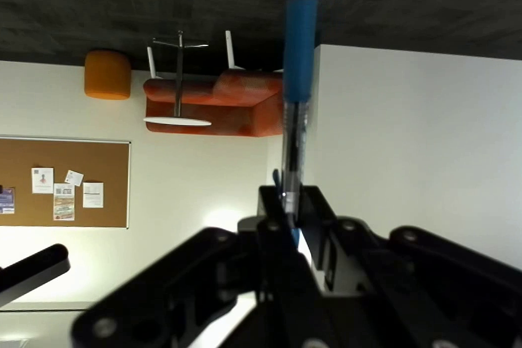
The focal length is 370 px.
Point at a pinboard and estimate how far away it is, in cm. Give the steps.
Pixel: (14, 161)
Endpoints: (42, 226), (45, 137)
Apparent size = sqrt((45 - 42)^2 + (226 - 137)^2) = 89 px
Physical size: about 119.4 cm
Depth = focal length * physical size / apparent size = 370 * 119.4 / 89 = 496.4 cm
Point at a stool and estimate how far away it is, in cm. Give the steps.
Pixel: (107, 75)
Endpoints: (84, 73), (131, 75)
Apparent size = sqrt((131 - 84)^2 + (75 - 73)^2) = 47 px
Physical size: about 54.5 cm
Depth = focal length * physical size / apparent size = 370 * 54.5 / 47 = 429.0 cm
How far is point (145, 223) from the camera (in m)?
5.08
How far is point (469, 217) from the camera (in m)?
3.85
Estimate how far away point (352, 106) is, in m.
3.63
